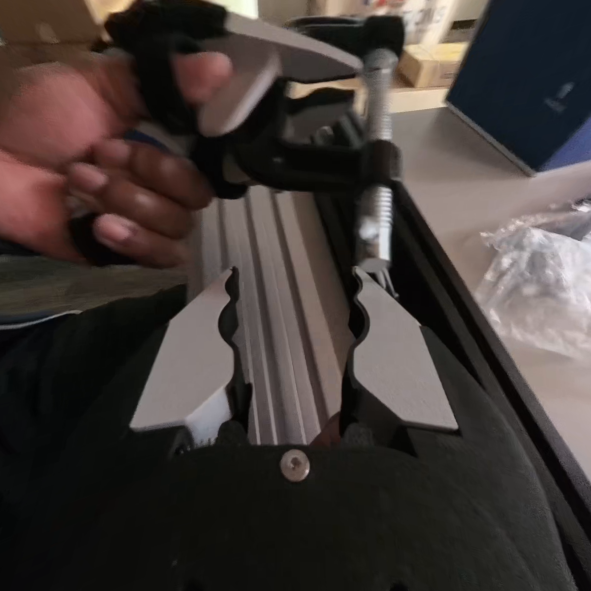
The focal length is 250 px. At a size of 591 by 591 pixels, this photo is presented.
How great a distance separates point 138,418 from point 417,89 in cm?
243.2

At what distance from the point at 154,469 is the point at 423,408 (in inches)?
2.58

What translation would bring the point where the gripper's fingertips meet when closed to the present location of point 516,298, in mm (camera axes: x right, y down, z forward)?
(215, 18, 87)

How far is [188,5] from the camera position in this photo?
0.377 ft

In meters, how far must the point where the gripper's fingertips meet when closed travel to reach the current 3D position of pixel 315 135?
0.28

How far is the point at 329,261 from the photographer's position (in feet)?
0.89

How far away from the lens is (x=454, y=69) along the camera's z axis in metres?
1.72

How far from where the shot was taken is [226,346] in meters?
0.08

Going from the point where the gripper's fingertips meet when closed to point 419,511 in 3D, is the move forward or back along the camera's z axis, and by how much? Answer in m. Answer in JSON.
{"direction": "back", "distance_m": 0.108}

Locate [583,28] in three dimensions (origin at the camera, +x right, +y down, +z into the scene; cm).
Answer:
(29.7, -27.6, 25.6)

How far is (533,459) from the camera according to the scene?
0.13m

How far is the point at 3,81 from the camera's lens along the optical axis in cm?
10.7

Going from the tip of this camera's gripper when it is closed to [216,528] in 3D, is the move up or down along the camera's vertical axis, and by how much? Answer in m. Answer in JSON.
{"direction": "down", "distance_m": 0.054}

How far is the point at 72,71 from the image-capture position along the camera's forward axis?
0.11m

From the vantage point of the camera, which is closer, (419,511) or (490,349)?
(419,511)

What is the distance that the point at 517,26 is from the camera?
30.6cm

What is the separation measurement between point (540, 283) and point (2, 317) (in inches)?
20.41

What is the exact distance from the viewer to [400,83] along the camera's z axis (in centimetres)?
184.9

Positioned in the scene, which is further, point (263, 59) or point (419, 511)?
point (263, 59)

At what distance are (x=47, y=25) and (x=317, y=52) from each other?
84.85 inches

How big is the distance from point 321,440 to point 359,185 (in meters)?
0.14

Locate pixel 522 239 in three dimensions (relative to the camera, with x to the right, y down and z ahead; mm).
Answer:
(208, -51, 228)

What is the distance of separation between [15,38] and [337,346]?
7.693 feet

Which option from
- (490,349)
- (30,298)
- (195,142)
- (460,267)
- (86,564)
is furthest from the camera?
(30,298)

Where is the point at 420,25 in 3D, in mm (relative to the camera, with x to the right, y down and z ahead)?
(1010, -2188, 2011)

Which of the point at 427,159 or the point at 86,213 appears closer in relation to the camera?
the point at 86,213

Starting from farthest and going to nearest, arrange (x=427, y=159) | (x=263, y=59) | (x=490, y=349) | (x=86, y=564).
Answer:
(x=427, y=159) → (x=490, y=349) → (x=263, y=59) → (x=86, y=564)
